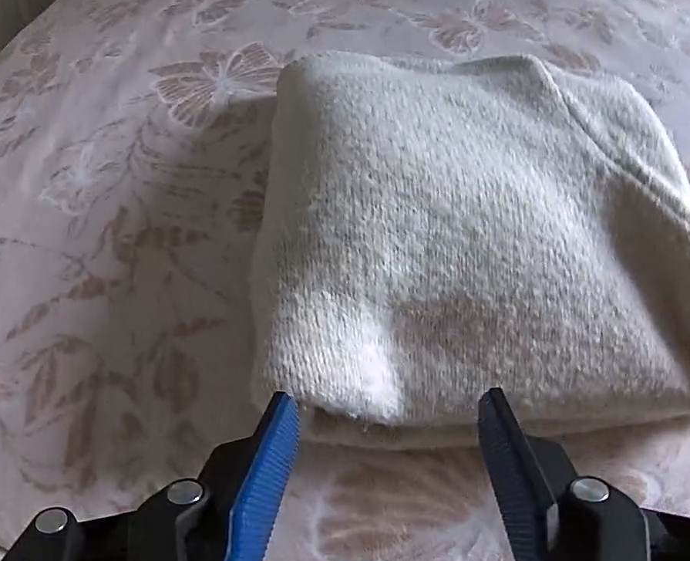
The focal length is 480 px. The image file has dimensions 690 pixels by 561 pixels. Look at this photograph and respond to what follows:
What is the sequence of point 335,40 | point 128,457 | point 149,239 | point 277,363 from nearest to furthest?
point 277,363 < point 128,457 < point 149,239 < point 335,40

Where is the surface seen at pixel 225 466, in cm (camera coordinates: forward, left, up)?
(8.6, 2.4, -3.6)

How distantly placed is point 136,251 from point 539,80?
10.50 inches

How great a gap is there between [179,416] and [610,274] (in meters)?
0.211

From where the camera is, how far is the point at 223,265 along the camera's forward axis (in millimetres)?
265

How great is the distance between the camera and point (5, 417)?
8.21 inches

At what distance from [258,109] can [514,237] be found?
243mm

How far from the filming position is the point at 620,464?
19.0cm

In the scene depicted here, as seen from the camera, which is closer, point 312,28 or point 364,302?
point 364,302

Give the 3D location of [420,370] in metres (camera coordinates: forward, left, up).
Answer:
(0.180, -0.029, -0.035)

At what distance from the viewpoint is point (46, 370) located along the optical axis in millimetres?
226

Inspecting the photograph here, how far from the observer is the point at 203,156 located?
1.057 ft

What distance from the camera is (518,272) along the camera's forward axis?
0.609ft

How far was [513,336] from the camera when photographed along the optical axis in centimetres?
17.9

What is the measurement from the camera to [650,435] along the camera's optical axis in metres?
0.197

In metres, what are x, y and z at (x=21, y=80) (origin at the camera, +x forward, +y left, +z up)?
(0.424, 0.383, 0.229)

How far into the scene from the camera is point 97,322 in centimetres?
24.4

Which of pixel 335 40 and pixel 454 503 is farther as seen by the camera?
pixel 335 40

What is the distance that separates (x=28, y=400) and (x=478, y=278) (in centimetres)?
24.2

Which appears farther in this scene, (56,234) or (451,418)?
(56,234)

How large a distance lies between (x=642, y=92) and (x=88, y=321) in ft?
1.646

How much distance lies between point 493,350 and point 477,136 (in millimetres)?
111

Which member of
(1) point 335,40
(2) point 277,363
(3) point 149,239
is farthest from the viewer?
(1) point 335,40
